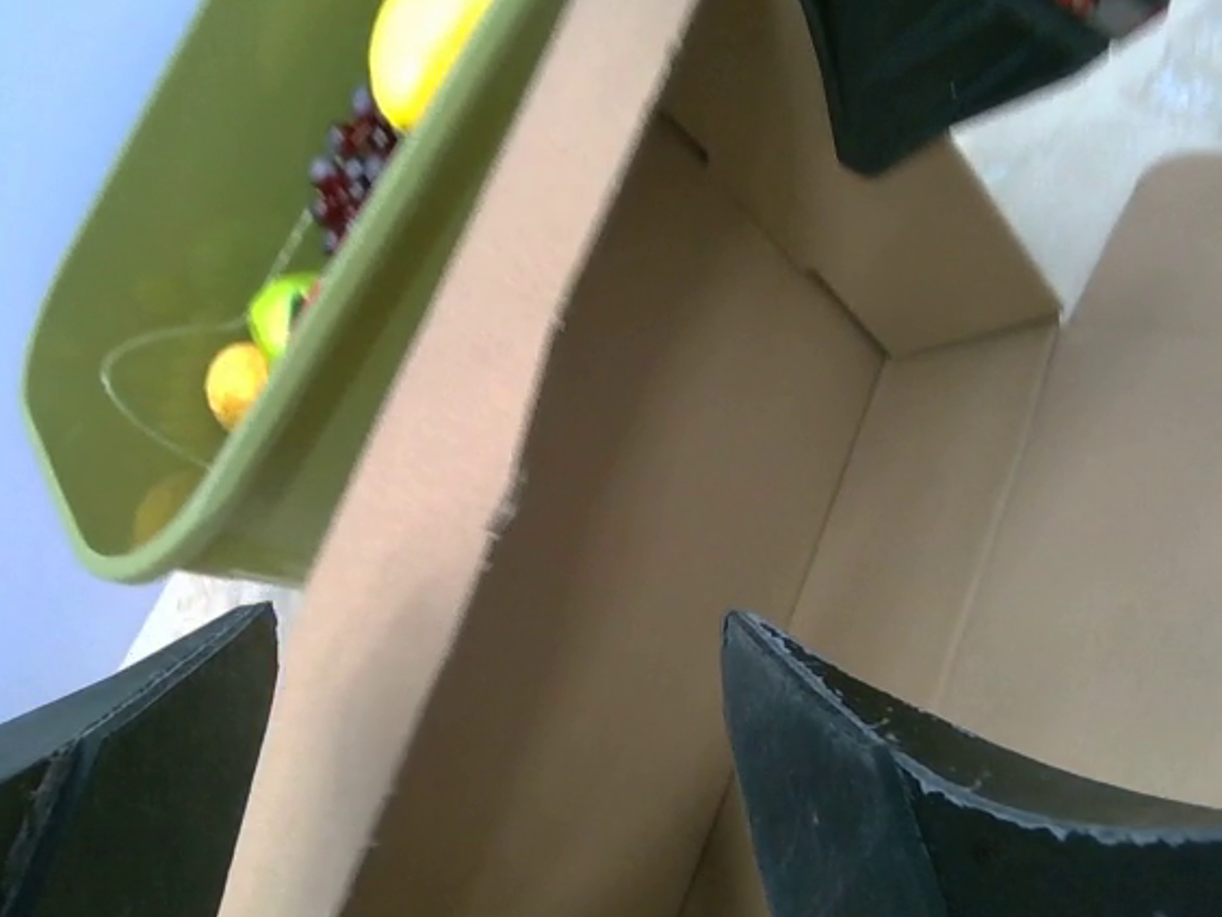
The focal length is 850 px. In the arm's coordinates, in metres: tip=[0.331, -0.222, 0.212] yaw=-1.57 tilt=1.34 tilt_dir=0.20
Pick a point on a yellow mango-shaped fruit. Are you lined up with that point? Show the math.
Yellow mango-shaped fruit: pixel (434, 7)
Where the gripper would land, going straight down: (887, 741)
Error right in the picture ~ -0.110 m
Error up in the picture ~ 0.330 m
Picture right, in the arm's axes = (cos(yaw), sin(yaw)) = (cos(-1.57), sin(-1.57)) = (0.001, -1.000)
Picture up, in the arm's axes = (-sin(yaw), cos(yaw)) = (1.000, 0.001)
Move = error right * picture right + error up * picture up = -0.110 * (0.001, -1.000) + 0.330 * (1.000, 0.001) = (0.330, 0.110) m
New position = tip + move = (0.331, -0.222) + (0.330, 0.110) = (0.661, -0.112) m
Length of the move = sqrt(0.330**2 + 0.110**2) = 0.348 m
Lined up (within 0.02 m)? 0.348 >= 0.02, so no
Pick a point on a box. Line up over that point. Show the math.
Box: pixel (718, 371)
Where the gripper would land, going straight down: (887, 741)
Error right in the picture ~ -0.011 m
Error up in the picture ~ 0.114 m
Picture right, in the arm's axes = (cos(yaw), sin(yaw)) = (cos(-1.57), sin(-1.57)) = (0.001, -1.000)
Picture up, in the arm's axes = (-sin(yaw), cos(yaw)) = (1.000, 0.001)
Move = error right * picture right + error up * picture up = -0.011 * (0.001, -1.000) + 0.114 * (1.000, 0.001) = (0.114, 0.011) m
New position = tip + move = (0.331, -0.222) + (0.114, 0.011) = (0.445, -0.211) m
Length of the move = sqrt(0.114**2 + 0.011**2) = 0.115 m
Already lined up (within 0.02 m)? 0.115 >= 0.02, so no
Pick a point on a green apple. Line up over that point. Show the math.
Green apple: pixel (280, 300)
Where the gripper would land, going straight down: (887, 741)
Error right in the picture ~ -0.244 m
Error up in the picture ~ 0.238 m
Picture right, in the arm's axes = (cos(yaw), sin(yaw)) = (cos(-1.57), sin(-1.57)) = (0.001, -1.000)
Picture up, in the arm's axes = (-sin(yaw), cos(yaw)) = (1.000, 0.001)
Move = error right * picture right + error up * picture up = -0.244 * (0.001, -1.000) + 0.238 * (1.000, 0.001) = (0.238, 0.244) m
New position = tip + move = (0.331, -0.222) + (0.238, 0.244) = (0.569, 0.022) m
Length of the move = sqrt(0.238**2 + 0.244**2) = 0.341 m
Already lined up (within 0.02 m)? 0.341 >= 0.02, so no
